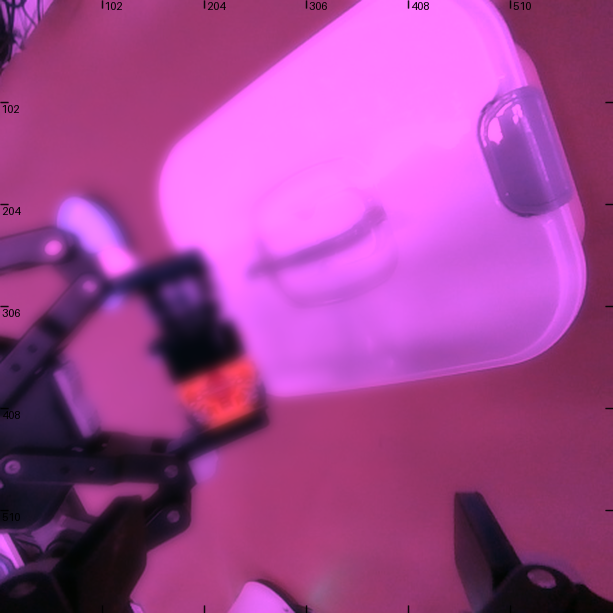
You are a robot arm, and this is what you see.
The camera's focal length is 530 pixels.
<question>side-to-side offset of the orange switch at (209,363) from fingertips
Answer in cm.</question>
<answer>4.0 cm to the left</answer>
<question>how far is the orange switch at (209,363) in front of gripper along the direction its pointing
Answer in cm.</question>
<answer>about 5.9 cm</answer>
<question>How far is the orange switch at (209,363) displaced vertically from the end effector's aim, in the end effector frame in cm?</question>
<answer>3.2 cm up</answer>
